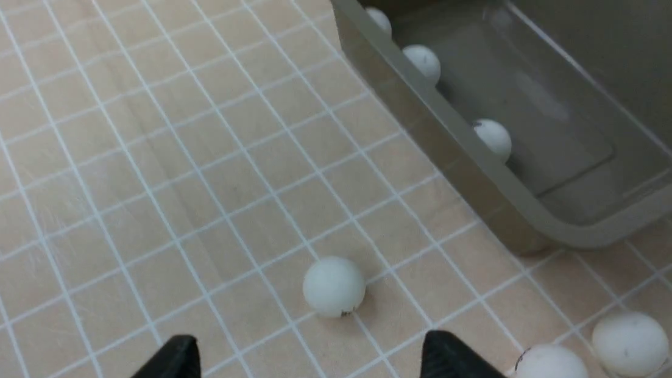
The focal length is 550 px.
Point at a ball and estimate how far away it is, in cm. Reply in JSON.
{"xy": [334, 284], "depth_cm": 33.8}
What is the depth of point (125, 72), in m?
0.464
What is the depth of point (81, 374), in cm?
34.5
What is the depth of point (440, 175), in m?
0.418
